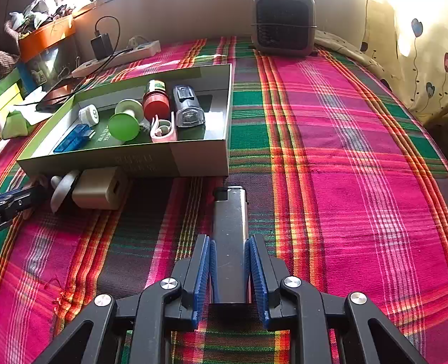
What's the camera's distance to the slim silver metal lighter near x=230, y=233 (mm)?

117 millimetres

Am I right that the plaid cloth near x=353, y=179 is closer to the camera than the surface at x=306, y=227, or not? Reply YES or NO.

NO

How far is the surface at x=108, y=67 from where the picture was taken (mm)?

437 millimetres

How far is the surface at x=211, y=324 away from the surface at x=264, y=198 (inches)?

3.5 inches

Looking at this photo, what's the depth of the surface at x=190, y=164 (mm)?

155 millimetres

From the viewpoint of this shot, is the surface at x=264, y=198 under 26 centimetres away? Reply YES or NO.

YES

